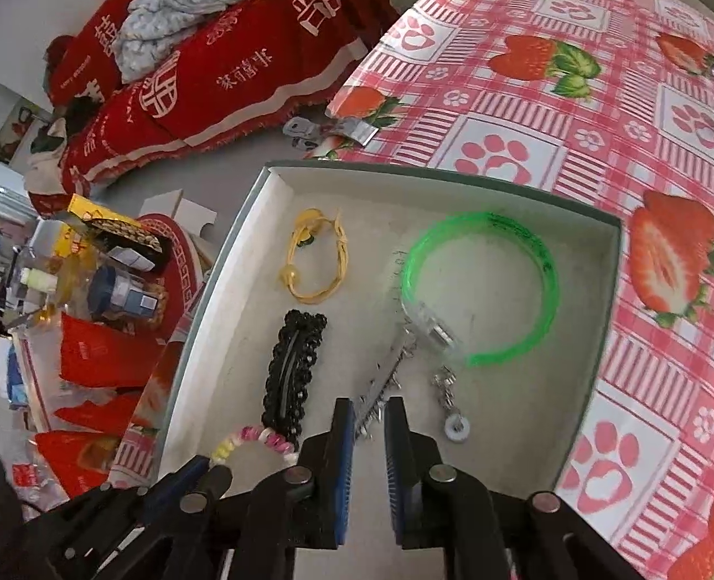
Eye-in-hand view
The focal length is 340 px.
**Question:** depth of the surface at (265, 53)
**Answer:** About 77.4 cm.

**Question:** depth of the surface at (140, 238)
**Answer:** About 56.1 cm.

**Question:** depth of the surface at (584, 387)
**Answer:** About 10.9 cm.

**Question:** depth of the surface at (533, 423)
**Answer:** About 13.2 cm.

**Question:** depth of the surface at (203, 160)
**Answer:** About 127.8 cm.

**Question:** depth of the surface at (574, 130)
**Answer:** About 16.8 cm.

